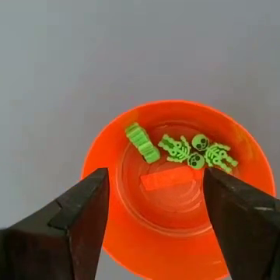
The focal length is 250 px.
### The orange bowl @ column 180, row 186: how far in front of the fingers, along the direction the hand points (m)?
The orange bowl @ column 180, row 186: 0.074 m.

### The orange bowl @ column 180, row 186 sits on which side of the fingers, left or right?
Easy: right.

